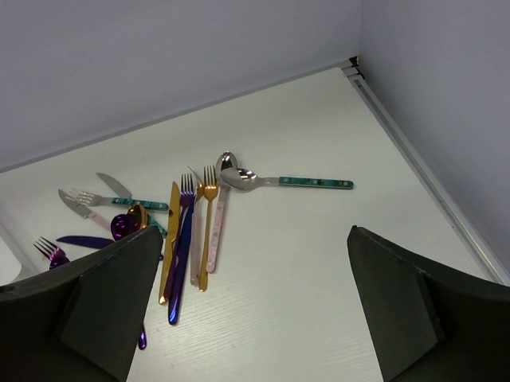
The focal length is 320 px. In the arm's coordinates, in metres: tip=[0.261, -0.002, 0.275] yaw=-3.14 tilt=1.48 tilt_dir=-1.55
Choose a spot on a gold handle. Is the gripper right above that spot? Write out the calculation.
Gold handle: at (202, 282)
Going straight down, the gripper lands at: (302, 340)
Offset right in the image ≈ -0.131 m
Offset up in the image ≈ 0.077 m
Image right, in the arm's axes = (cos(yaw), sin(yaw)) = (cos(-3.14), sin(-3.14)) = (-1.000, -0.002)
Image up, in the arm's axes = (-sin(yaw), cos(yaw)) = (0.002, -1.000)
Move = offset right * image right + offset up * image up = -0.131 * (-1.000, -0.002) + 0.077 * (0.002, -1.000) = (0.131, -0.077) m
Goal = tip + move = (0.261, -0.002) + (0.131, -0.077) = (0.392, -0.079) m
Distance to move = sqrt(0.131^2 + (-0.077)^2) = 0.152 m
Lined up (within 0.02 m)? 0.152 >= 0.02, so no
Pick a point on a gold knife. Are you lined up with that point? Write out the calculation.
Gold knife: at (172, 228)
Going straight down, the gripper lands at: (302, 340)
Offset right in the image ≈ -0.191 m
Offset up in the image ≈ 0.168 m
Image right, in the arm's axes = (cos(yaw), sin(yaw)) = (cos(-3.14), sin(-3.14)) = (-1.000, -0.002)
Image up, in the arm's axes = (-sin(yaw), cos(yaw)) = (0.002, -1.000)
Move = offset right * image right + offset up * image up = -0.191 * (-1.000, -0.002) + 0.168 * (0.002, -1.000) = (0.191, -0.168) m
Goal = tip + move = (0.261, -0.002) + (0.191, -0.168) = (0.452, -0.170) m
Distance to move = sqrt(0.191^2 + (-0.168)^2) = 0.254 m
Lined up (within 0.02 m)? 0.254 >= 0.02, so no
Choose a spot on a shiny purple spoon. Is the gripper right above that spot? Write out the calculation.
Shiny purple spoon: at (123, 224)
Going straight down, the gripper lands at: (302, 340)
Offset right in the image ≈ -0.261 m
Offset up in the image ≈ 0.166 m
Image right, in the arm's axes = (cos(yaw), sin(yaw)) = (cos(-3.14), sin(-3.14)) = (-1.000, -0.002)
Image up, in the arm's axes = (-sin(yaw), cos(yaw)) = (0.002, -1.000)
Move = offset right * image right + offset up * image up = -0.261 * (-1.000, -0.002) + 0.166 * (0.002, -1.000) = (0.261, -0.165) m
Goal = tip + move = (0.261, -0.002) + (0.261, -0.165) = (0.522, -0.167) m
Distance to move = sqrt(0.261^2 + (-0.165)^2) = 0.309 m
Lined up (within 0.02 m)? 0.309 >= 0.02, so no
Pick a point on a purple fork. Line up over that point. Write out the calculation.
Purple fork: at (186, 179)
Going straight down, the gripper lands at: (302, 340)
Offset right in the image ≈ -0.180 m
Offset up in the image ≈ 0.265 m
Image right, in the arm's axes = (cos(yaw), sin(yaw)) = (cos(-3.14), sin(-3.14)) = (-1.000, -0.002)
Image up, in the arm's axes = (-sin(yaw), cos(yaw)) = (0.002, -1.000)
Move = offset right * image right + offset up * image up = -0.180 * (-1.000, -0.002) + 0.265 * (0.002, -1.000) = (0.181, -0.265) m
Goal = tip + move = (0.261, -0.002) + (0.181, -0.265) = (0.442, -0.267) m
Distance to move = sqrt(0.181^2 + (-0.265)^2) = 0.321 m
Already lined up (within 0.02 m)? 0.321 >= 0.02, so no
